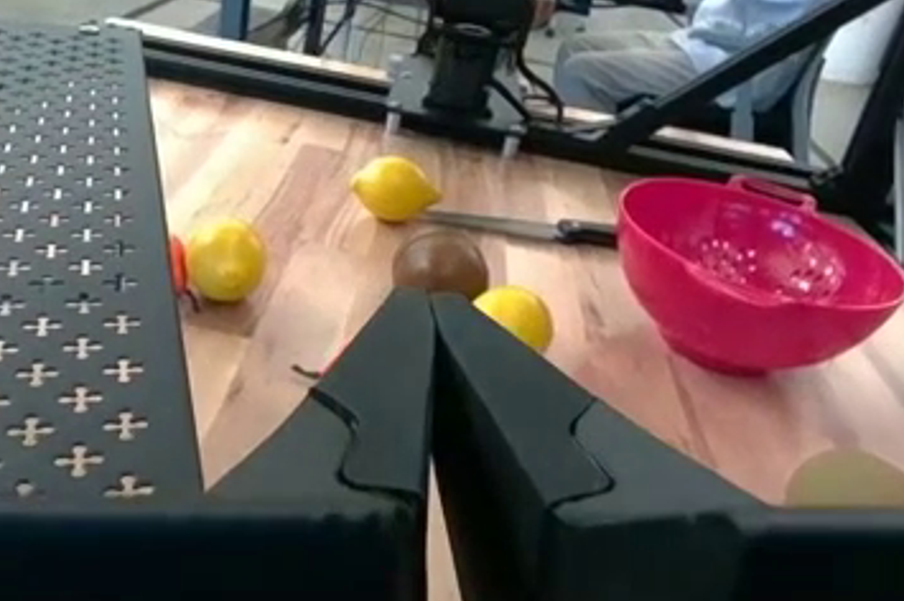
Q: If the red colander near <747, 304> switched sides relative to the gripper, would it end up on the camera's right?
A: no
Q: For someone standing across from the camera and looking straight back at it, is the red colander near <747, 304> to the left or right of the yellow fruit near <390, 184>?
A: left
